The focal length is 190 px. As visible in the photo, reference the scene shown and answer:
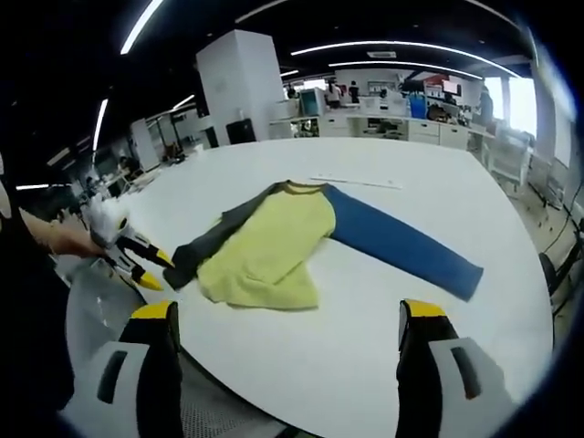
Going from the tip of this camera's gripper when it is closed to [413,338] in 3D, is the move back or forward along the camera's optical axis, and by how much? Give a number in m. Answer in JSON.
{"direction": "back", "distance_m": 0.064}

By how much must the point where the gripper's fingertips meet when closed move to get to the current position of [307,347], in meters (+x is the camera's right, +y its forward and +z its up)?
(0.013, 0.081, -0.108)

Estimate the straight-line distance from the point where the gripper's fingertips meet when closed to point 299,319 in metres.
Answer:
0.15

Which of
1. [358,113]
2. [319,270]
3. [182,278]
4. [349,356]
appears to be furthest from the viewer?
[358,113]

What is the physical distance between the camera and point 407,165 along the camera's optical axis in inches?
23.37

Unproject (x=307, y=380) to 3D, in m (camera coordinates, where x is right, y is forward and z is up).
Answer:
(0.022, 0.170, -0.190)

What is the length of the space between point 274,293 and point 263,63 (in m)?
3.54

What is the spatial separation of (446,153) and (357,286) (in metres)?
0.87

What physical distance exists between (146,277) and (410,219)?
53.0 cm

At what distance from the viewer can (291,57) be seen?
13.805 ft

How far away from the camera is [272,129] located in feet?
9.82

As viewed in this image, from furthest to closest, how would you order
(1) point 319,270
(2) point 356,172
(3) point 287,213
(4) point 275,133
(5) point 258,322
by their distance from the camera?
(4) point 275,133 > (2) point 356,172 > (3) point 287,213 > (1) point 319,270 > (5) point 258,322

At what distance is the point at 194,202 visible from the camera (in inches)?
26.10

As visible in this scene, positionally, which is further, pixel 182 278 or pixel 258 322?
pixel 182 278

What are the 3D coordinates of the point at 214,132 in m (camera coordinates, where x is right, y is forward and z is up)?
(-1.385, 3.207, 1.650)

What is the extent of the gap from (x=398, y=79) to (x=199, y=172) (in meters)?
6.80

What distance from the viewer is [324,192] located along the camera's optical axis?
0.51 meters

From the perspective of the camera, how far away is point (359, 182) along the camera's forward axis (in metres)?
0.55

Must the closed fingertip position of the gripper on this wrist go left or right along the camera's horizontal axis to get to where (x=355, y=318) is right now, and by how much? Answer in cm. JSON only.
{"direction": "right", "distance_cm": 8.0}

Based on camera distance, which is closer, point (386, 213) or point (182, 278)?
point (182, 278)

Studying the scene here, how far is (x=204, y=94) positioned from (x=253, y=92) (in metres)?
1.07

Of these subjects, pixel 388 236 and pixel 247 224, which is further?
pixel 247 224

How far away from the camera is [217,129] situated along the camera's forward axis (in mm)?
3083

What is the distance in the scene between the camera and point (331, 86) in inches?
144.44

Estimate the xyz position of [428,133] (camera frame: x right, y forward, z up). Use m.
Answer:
(1.598, 1.612, 0.985)

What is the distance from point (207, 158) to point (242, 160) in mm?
469

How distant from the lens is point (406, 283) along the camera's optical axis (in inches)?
9.76
